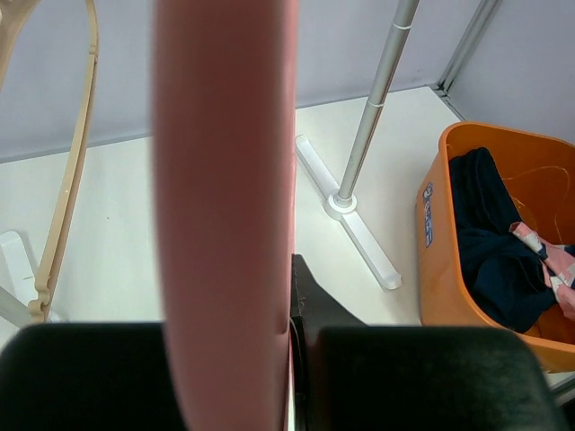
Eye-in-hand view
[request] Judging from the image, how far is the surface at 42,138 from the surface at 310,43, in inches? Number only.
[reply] 22.5
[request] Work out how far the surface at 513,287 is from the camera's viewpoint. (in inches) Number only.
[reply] 19.5
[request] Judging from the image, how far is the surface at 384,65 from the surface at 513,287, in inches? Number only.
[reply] 14.1
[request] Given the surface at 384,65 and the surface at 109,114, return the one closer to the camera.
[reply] surface at 384,65
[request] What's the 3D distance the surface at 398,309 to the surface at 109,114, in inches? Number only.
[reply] 25.8
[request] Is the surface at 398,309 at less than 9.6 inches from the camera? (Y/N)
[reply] N
